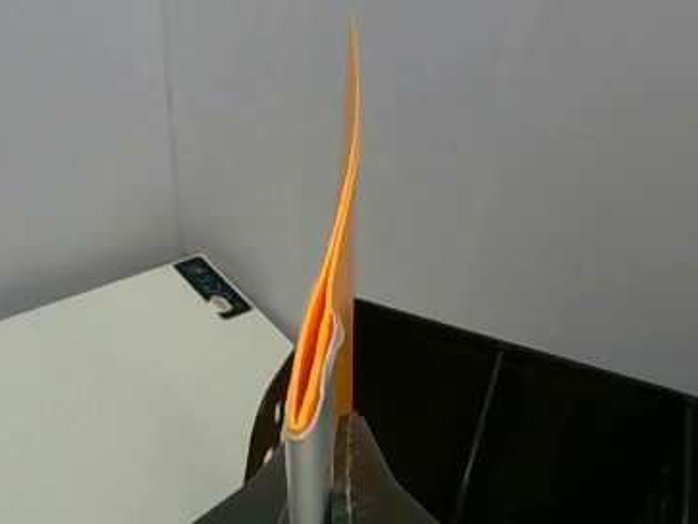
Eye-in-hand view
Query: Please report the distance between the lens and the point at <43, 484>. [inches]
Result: Looks like 22.5 inches.
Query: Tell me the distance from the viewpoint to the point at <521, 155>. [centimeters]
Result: The camera is 45.3 centimeters from the point at <521, 155>.
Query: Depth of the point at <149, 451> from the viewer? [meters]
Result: Depth: 0.605 meters.
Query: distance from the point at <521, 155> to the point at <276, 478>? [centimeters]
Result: That's roughly 37.6 centimeters.
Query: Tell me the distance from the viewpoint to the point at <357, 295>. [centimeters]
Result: It's 63.2 centimeters away.
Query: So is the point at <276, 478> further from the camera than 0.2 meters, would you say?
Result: no
